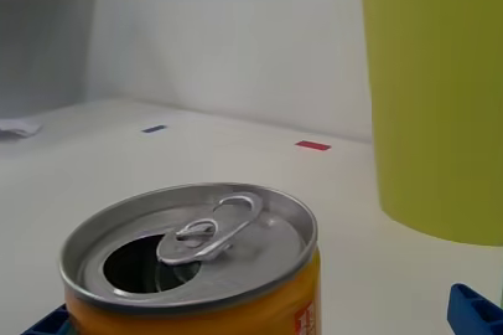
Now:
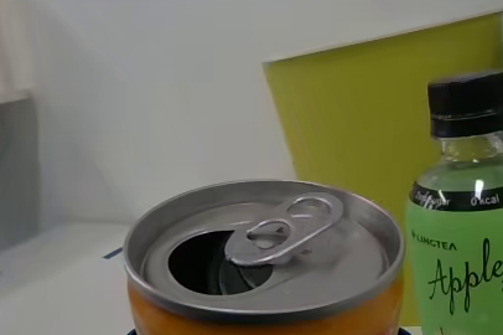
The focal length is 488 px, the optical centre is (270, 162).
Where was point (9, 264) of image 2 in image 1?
[49, 123]
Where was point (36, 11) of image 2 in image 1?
out of view
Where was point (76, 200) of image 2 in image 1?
[123, 74]
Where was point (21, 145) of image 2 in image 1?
[77, 10]
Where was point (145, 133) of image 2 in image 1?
[204, 10]
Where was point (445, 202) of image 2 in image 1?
out of view
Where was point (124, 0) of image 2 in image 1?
out of view
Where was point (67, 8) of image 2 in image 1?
out of view
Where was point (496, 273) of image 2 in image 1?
out of view
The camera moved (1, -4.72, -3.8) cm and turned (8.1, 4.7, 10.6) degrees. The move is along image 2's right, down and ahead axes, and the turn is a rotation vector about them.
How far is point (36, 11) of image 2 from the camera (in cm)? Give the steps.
Match in image 1: out of view, so can't triangulate
Depth by eye ≈ 80.2 cm
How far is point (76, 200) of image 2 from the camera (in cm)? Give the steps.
Match in image 1: (123, 74)
Lens distortion: small
With the camera's turn undone = (123, 74) rotated by (-8.1, -4.7, -10.6) degrees = (73, 175)
Parallax in y = 175 - 200 = -25 px
Pixels from centre = 175 - 162 = 13 px
Depth = (focal length * move down - pixels from centre * move ahead) / parallax = (488 * (-4.72) - 13 * (-3.8)) / (-25) = (-2303.36 - (-49.4)) / (-25) = -2253.96 / (-25) = 90.2 cm
